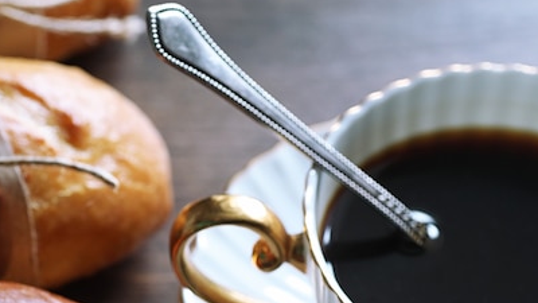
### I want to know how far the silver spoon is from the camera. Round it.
41cm.

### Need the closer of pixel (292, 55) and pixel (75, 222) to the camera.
Pixel (75, 222).

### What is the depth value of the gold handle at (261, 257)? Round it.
41cm.

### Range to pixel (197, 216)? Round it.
40cm.

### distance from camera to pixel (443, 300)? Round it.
41cm.

